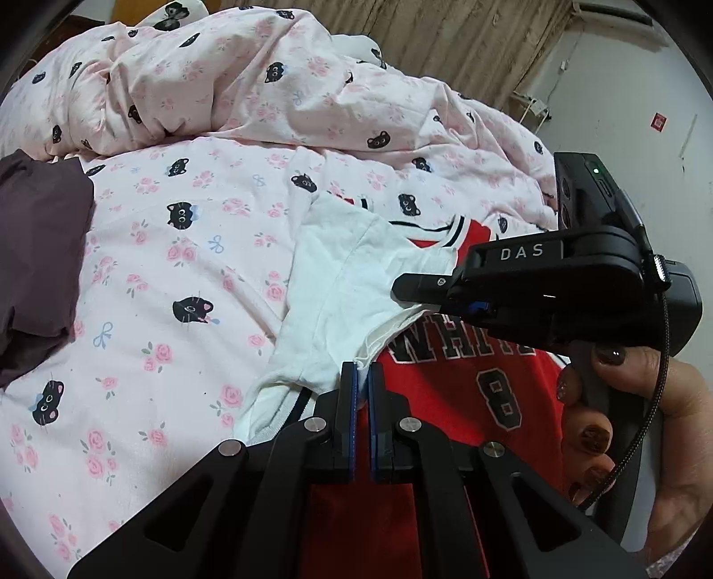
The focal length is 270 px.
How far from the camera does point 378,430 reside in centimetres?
7.9

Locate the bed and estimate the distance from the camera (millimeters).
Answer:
[186,276], 158 millimeters

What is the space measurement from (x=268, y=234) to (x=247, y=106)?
194mm

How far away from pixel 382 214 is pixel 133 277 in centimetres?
24.1

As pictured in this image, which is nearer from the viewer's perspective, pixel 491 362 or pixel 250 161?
pixel 491 362

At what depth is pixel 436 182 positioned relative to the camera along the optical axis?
0.331 metres

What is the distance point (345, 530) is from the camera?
0.089 m

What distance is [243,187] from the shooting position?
0.792 feet

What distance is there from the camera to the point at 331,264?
0.171 m

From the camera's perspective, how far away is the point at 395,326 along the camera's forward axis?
0.156m

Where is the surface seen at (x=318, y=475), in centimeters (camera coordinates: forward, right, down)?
(6.6, -1.1, 5.0)

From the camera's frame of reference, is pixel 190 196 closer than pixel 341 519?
No

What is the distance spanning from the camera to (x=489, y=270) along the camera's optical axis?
4.12 inches

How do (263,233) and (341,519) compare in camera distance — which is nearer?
(341,519)

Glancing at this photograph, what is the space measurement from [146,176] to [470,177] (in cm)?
43.5

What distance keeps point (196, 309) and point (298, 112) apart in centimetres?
24.7

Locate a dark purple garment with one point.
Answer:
(36, 249)

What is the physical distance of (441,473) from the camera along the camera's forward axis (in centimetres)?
5.7

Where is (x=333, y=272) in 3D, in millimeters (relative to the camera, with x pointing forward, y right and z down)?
(169, -15, -17)
